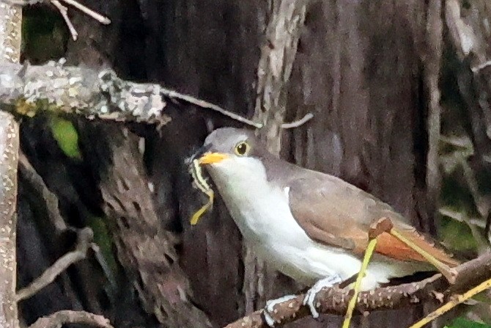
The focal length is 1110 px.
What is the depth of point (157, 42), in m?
0.912
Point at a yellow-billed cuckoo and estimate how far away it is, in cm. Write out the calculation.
Pixel: (308, 216)
Endpoints: (196, 155), (453, 265)
Size in the image = sqrt((453 - 196)^2 + (265 - 155)^2) = 280 px
Real size ≈ 20.6 cm
Distance from the camera = focal length * real size / size in the image = 1110 * 20.6 / 280 = 81.7 cm
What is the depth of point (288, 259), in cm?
80.7
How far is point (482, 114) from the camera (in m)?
0.972
